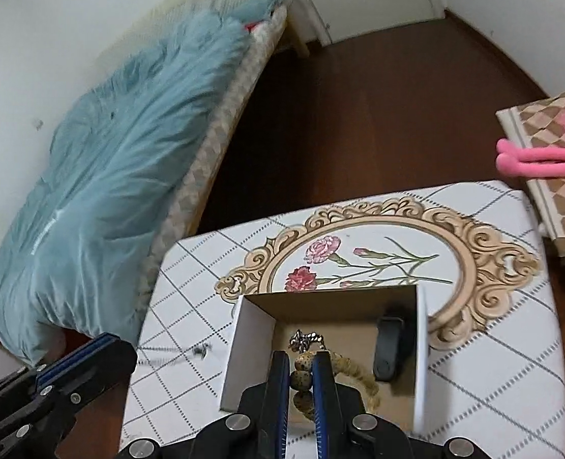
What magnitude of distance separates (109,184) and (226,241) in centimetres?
28.2

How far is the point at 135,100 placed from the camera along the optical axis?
127.7 cm

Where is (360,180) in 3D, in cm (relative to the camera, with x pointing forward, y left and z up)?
(105.9, -26.8, 17.6)

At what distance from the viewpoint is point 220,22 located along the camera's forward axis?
4.019 feet

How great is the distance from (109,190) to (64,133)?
1595 mm

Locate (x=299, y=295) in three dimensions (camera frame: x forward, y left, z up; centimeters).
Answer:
(28.9, -1.6, -6.2)

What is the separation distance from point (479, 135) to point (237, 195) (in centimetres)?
99.5

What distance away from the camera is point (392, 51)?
1.56 m

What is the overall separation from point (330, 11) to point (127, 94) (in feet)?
4.67

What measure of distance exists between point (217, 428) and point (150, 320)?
0.46 m

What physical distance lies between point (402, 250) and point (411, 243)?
0.01 meters

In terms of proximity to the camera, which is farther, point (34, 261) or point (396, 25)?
point (396, 25)

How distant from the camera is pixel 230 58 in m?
0.94

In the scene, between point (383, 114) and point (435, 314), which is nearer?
point (435, 314)

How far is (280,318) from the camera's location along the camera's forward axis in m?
0.34

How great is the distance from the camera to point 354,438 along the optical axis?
6.6 centimetres

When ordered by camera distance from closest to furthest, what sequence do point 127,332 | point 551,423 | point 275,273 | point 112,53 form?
1. point 551,423
2. point 275,273
3. point 127,332
4. point 112,53

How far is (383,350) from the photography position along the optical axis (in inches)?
9.06

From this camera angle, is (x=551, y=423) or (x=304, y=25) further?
(x=304, y=25)

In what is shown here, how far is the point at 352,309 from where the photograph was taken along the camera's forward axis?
288 mm

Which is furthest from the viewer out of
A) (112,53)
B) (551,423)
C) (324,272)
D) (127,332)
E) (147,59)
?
(112,53)

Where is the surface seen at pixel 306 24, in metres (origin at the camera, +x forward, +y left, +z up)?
(1.896, -0.147, 1.484)

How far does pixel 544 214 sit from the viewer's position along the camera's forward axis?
0.48 m
